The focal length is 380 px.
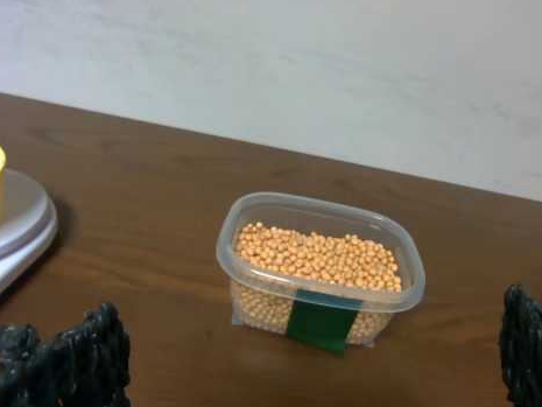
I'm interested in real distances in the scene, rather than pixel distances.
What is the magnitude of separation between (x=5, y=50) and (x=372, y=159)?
0.581 m

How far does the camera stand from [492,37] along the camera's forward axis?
513 mm

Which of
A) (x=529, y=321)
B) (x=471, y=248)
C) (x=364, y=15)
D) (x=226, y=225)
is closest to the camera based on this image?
(x=529, y=321)

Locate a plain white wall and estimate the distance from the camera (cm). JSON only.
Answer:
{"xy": [340, 65], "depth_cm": 55.7}

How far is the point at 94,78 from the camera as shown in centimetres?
59.6

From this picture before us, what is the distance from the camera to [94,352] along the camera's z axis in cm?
8.7

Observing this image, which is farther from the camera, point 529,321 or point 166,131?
point 166,131

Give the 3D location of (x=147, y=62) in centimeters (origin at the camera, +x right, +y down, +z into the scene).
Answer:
(-18.2, -21.0, 57.7)

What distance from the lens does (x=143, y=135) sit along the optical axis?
58.0cm

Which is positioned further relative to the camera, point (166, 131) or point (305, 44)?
point (166, 131)

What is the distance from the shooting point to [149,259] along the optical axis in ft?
1.169

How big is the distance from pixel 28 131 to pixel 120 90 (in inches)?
5.49

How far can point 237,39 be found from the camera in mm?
551

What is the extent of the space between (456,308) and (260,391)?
0.216 metres

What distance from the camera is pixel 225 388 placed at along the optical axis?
26.0 cm

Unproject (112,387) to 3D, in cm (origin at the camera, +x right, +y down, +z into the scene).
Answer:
(-3.8, 4.4, 9.3)

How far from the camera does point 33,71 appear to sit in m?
0.598

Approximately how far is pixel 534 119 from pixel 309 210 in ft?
1.516
